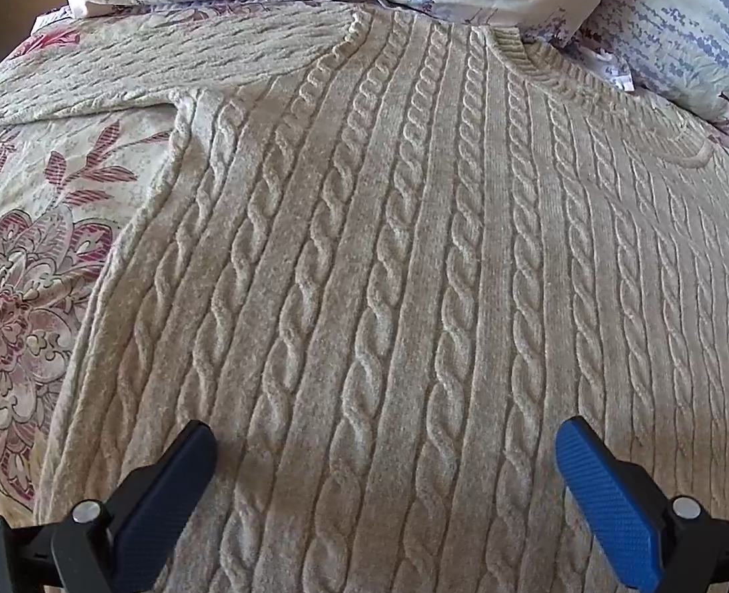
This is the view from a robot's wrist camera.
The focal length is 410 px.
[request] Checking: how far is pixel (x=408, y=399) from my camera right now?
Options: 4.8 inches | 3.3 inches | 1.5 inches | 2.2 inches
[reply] 4.8 inches
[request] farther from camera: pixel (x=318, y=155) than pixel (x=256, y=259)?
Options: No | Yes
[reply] Yes
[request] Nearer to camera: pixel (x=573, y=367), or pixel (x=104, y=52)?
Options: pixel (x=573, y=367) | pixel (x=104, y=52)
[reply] pixel (x=573, y=367)
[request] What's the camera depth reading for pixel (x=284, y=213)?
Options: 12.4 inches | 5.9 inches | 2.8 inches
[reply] 5.9 inches
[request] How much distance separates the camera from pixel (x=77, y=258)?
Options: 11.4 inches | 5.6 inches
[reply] 5.6 inches
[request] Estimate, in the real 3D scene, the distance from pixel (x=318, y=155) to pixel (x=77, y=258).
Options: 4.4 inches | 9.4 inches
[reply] 4.4 inches
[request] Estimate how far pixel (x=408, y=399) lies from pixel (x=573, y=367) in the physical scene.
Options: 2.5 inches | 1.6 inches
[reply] 2.5 inches
